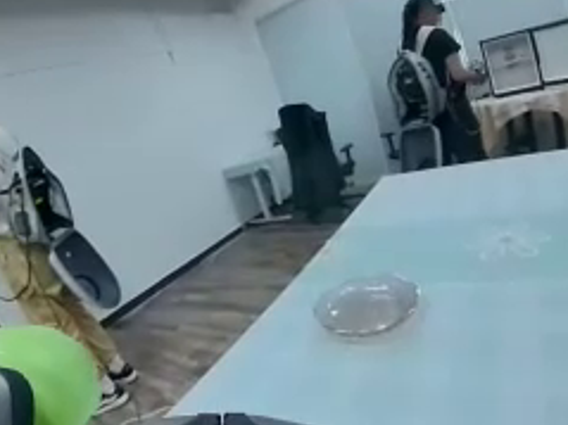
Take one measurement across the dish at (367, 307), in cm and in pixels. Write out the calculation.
Real size ≈ 15.8 cm
Edge pixels: (314, 306), (417, 306)
Size in the image = 417 - 314 = 103 px
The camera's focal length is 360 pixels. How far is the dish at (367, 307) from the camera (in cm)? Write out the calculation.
Distance from the camera = focal length × real size / size in the image = 360 × 15.8 / 103 = 55.2 cm
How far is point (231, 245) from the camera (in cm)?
373.4
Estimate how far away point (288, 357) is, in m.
0.501
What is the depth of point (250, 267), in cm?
299.7
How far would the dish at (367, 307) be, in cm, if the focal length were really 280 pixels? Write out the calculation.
Distance from the camera = focal length × real size / size in the image = 280 × 15.8 / 103 = 43.0 cm
